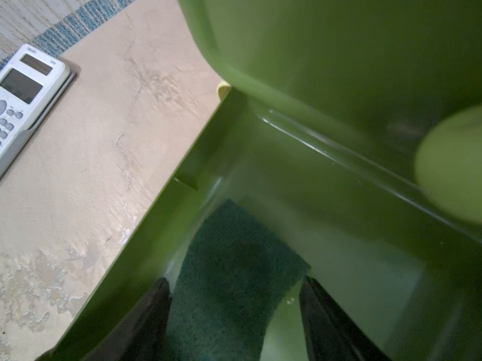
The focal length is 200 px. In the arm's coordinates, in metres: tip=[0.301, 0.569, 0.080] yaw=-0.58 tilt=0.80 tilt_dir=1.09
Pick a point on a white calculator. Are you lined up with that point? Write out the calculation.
White calculator: pixel (19, 108)
Where the gripper would land if lowered straight down: (244, 280)
Offset right in the image: about -0.234 m
Offset up in the image: about 0.149 m
Image right, in the arm's axes = (cos(yaw), sin(yaw)) = (cos(-0.58), sin(-0.58)) = (0.836, -0.548)
Image up, in the arm's axes = (-sin(yaw), cos(yaw)) = (0.548, 0.836)
Move = offset right * image right + offset up * image up = -0.234 * (0.836, -0.548) + 0.149 * (0.548, 0.836) = (-0.114, 0.253) m
Target = tip + move = (0.301, 0.569) + (-0.114, 0.253) = (0.187, 0.822) m
Length of the move = sqrt((-0.114)^2 + 0.253^2) = 0.277 m
Lined up (within 0.02 m)? 0.277 >= 0.02, so no
